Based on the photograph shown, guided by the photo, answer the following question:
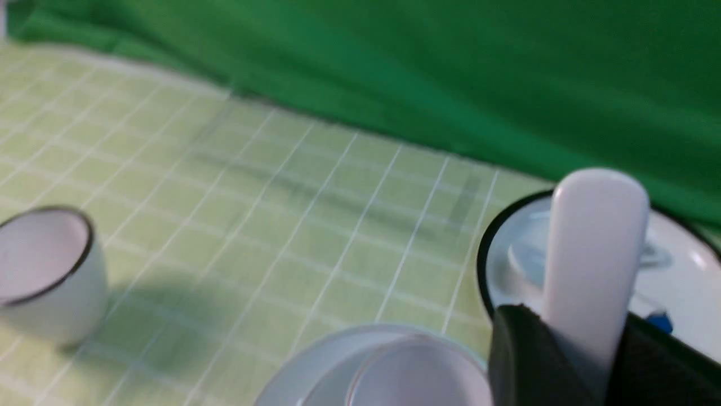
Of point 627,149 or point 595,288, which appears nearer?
point 595,288

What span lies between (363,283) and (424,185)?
115 mm

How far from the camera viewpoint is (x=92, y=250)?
1.072 feet

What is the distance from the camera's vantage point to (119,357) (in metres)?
0.358

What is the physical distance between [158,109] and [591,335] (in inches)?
20.60

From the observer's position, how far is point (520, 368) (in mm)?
85

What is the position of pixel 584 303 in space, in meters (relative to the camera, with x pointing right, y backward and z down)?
(0.041, -0.098, 0.017)

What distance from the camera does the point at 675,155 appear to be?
1.338ft

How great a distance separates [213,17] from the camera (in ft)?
1.703

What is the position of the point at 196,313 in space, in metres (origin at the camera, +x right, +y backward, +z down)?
(-0.128, -0.379, 0.075)

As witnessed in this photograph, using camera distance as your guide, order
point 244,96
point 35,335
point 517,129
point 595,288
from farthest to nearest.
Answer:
1. point 244,96
2. point 517,129
3. point 35,335
4. point 595,288

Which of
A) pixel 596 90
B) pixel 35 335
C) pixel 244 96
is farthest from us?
pixel 244 96

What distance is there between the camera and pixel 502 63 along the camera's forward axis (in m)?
0.425

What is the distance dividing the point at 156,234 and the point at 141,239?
12 mm

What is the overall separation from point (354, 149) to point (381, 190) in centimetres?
5.9

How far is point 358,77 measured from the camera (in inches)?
19.15

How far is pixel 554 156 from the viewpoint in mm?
451

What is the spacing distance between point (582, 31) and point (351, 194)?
0.222 meters

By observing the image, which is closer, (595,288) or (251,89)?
(595,288)

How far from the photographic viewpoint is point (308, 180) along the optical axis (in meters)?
0.463

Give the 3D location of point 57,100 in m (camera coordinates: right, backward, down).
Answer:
(-0.334, -0.548, -0.119)

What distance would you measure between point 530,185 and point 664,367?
38.4cm

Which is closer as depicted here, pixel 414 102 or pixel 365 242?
pixel 365 242
